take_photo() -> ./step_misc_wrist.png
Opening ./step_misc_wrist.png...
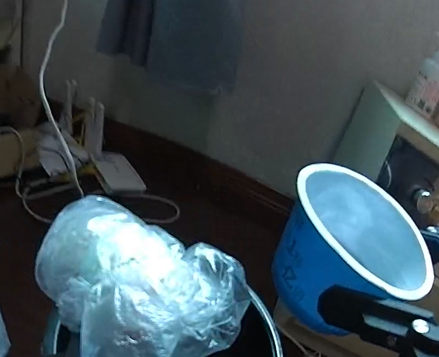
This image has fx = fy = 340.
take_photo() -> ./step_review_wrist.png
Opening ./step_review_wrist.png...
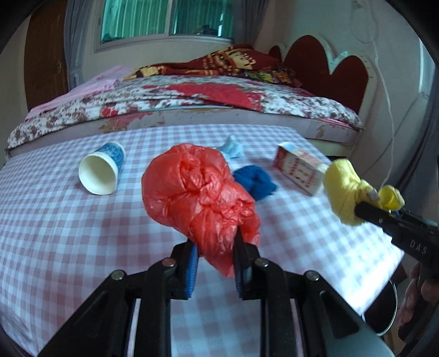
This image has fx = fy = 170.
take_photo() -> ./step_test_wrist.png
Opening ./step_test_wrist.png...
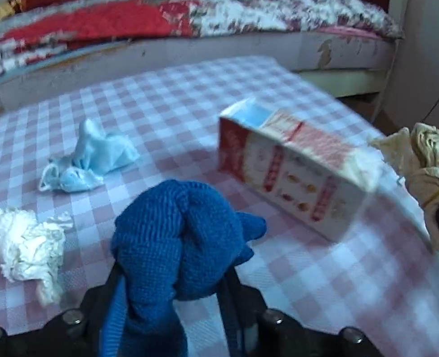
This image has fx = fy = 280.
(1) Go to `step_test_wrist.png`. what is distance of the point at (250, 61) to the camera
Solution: 39.6 cm
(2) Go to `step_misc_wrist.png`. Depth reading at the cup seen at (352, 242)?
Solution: 19.3 cm
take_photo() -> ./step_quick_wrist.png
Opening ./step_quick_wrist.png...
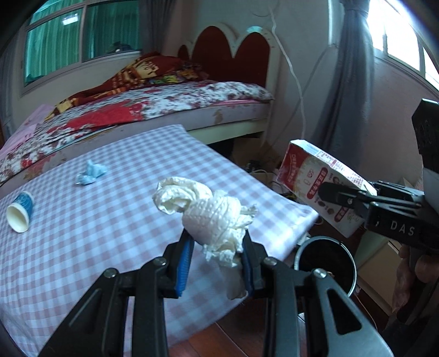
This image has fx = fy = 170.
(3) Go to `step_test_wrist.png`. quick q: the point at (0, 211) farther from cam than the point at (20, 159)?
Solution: No
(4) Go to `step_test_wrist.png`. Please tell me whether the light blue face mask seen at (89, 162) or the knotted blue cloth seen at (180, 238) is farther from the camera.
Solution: The light blue face mask
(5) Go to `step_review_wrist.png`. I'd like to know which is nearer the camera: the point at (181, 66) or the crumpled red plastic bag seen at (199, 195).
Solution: The crumpled red plastic bag seen at (199, 195)
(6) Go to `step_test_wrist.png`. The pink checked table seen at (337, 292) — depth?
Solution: 14.4 cm
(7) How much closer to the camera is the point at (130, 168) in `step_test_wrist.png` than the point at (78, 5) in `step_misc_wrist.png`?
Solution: 56.2 cm
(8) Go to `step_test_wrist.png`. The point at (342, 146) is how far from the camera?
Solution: 16.3 cm
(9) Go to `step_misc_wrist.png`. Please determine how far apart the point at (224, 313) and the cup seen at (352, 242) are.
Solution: 10.9 cm
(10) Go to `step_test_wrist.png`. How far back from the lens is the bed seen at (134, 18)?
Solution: 37.9 cm
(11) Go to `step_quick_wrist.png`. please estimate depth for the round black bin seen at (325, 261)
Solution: 47.2 cm
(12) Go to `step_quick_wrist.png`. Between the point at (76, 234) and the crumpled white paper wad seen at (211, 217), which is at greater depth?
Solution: The point at (76, 234)
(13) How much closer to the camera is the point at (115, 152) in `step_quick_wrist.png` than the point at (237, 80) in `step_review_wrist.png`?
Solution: 50.6 cm
